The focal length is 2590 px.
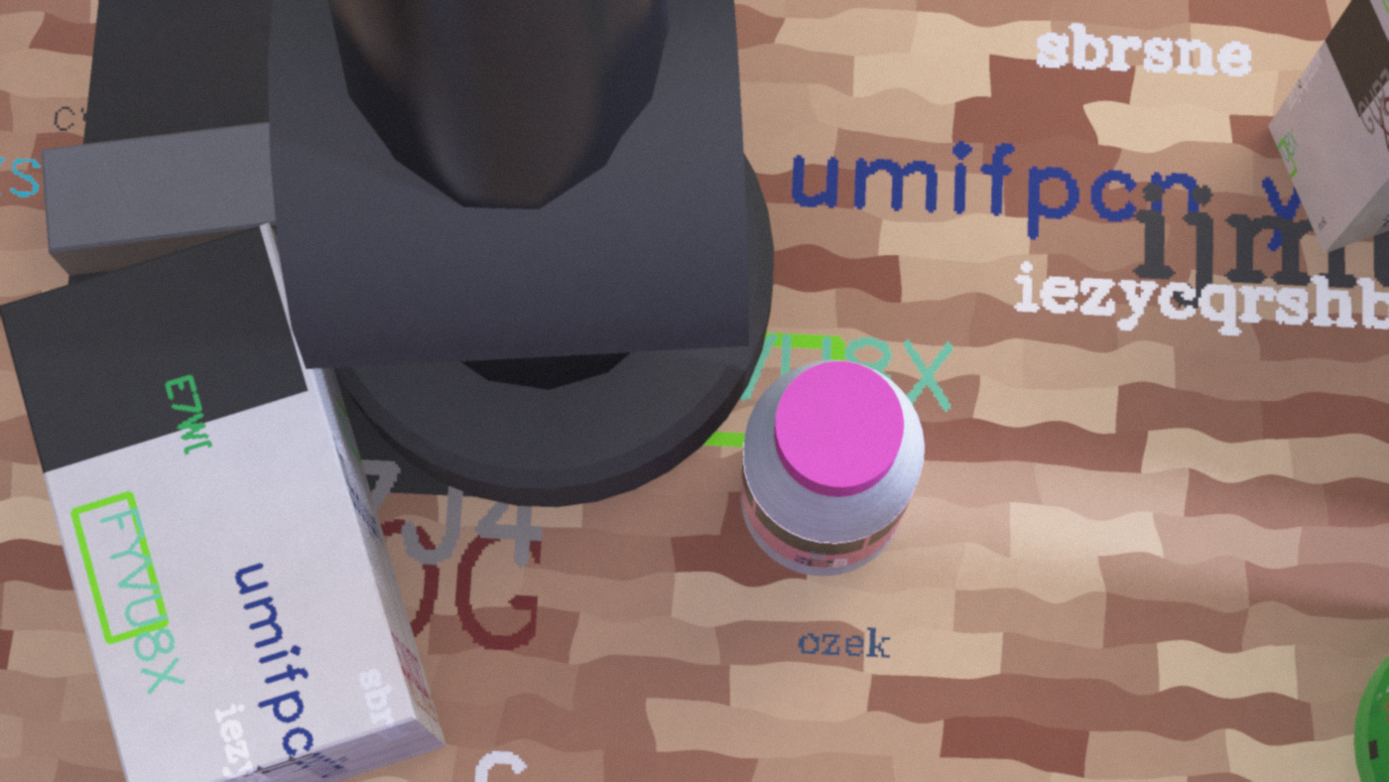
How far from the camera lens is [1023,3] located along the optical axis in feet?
2.37

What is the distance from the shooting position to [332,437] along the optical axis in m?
0.62

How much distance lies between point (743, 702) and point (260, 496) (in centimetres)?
14.4

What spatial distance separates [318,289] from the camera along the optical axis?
21.90 inches

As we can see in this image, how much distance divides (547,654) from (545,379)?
0.259 feet

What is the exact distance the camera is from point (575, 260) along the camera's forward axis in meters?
0.55

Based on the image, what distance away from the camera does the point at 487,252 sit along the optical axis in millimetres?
552

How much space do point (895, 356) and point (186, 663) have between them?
0.688ft

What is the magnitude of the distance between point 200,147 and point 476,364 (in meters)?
0.10

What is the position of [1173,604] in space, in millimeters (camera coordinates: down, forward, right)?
(57, 685, 127)

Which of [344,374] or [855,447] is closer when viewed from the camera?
[855,447]

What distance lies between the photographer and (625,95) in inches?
21.11

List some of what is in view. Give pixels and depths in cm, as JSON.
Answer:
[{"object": "bottle", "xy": [829, 466], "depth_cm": 60.1}]

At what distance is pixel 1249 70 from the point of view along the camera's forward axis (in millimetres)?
718

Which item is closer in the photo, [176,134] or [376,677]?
[376,677]

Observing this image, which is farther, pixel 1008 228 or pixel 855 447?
pixel 1008 228

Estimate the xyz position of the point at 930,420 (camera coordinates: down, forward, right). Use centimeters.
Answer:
(0.8, 69.6, 6.3)

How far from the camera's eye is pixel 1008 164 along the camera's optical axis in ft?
2.34
